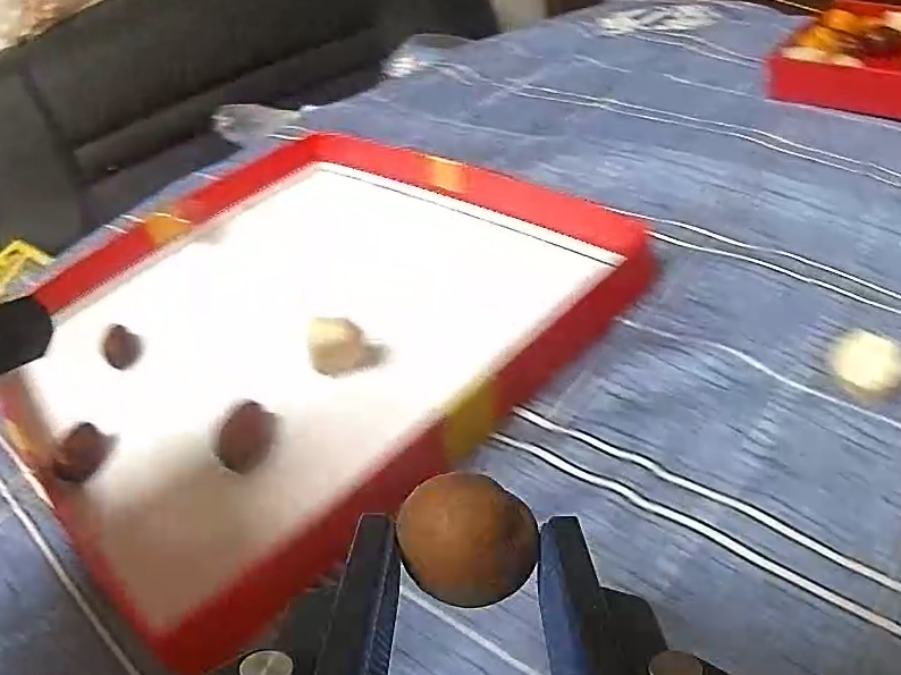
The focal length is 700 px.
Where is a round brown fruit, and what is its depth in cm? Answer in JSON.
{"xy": [469, 556], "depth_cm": 10.8}
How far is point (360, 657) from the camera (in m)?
0.079
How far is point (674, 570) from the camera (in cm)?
20.2
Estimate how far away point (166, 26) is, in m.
1.057
